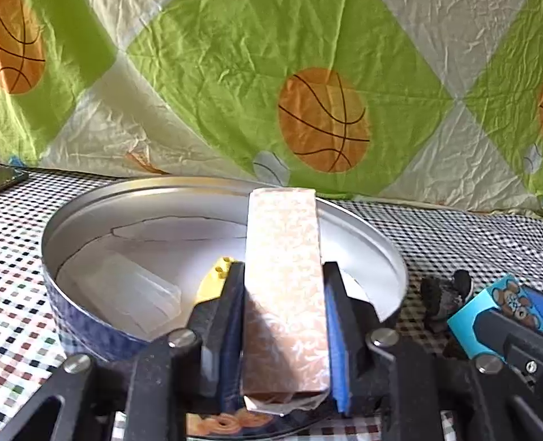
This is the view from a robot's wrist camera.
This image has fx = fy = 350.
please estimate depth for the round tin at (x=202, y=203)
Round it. It's roughly 38 cm from the lens.
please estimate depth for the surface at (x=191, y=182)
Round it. It's roughly 37 cm from the lens.
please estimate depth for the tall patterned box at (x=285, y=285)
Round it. It's roughly 11 cm from the lens.
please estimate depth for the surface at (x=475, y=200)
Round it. It's roughly 61 cm from the lens.
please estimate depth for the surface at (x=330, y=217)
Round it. It's roughly 34 cm from the lens.
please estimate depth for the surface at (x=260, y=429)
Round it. It's roughly 16 cm from the lens.
